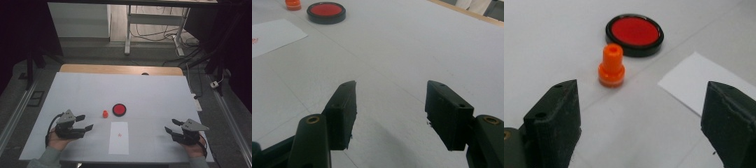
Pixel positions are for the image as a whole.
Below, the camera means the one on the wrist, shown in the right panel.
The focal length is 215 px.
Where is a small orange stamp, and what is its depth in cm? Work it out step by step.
Pixel: (611, 66)
Endpoints: (611, 44), (611, 87)
Span in pixels = 87 - 44 = 43 px
Physical span ≈ 3.9 cm
Depth = focal length × physical span / span in pixels = 215 × 3.9 / 43 = 19.5 cm
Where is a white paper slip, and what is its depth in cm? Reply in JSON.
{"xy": [696, 76], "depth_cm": 23.1}
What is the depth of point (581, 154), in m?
0.164
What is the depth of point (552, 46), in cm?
23.2
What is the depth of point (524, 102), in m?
0.185
